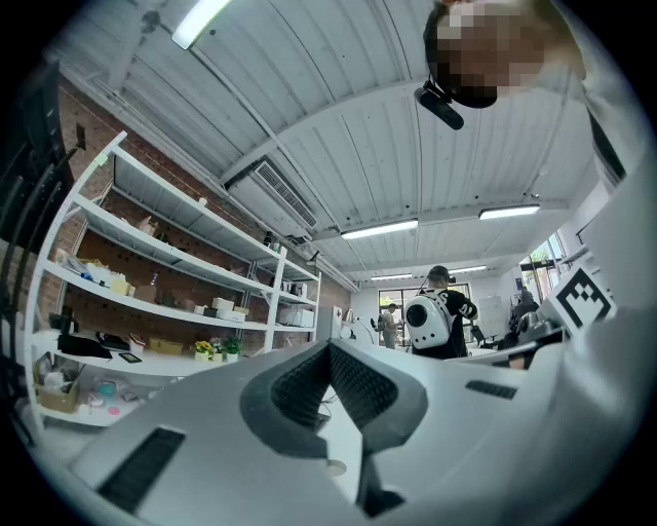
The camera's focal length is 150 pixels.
Input: Find the real distance, not the image one, between the surface at (261,260) and the surface at (386,288). Measure in feet. No need to be exact. Leave out the unit.
Output: 16
Input: The surface at (301,124) is how far from the surface at (436,142)? Measure in feet. No need to be exact. Leave out the unit.
Output: 5
Input: Depth reading at the surface at (301,124)? Measure in feet. No need to be exact. Leave out the unit.
Output: 4
